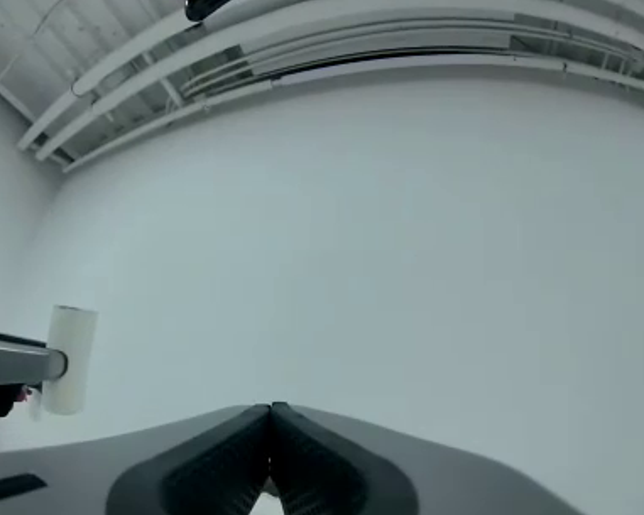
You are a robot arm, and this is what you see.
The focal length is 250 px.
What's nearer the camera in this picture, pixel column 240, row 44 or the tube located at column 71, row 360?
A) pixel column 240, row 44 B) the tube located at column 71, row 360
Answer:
B)
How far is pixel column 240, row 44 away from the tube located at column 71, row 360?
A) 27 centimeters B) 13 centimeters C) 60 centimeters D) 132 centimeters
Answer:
D)
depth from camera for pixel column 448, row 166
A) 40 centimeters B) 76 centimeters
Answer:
B)
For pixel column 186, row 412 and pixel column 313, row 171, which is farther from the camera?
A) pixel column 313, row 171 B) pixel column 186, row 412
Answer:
A)
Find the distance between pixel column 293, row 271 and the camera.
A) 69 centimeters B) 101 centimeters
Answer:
A)
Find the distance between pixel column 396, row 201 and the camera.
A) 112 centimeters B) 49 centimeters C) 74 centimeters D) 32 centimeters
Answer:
C)
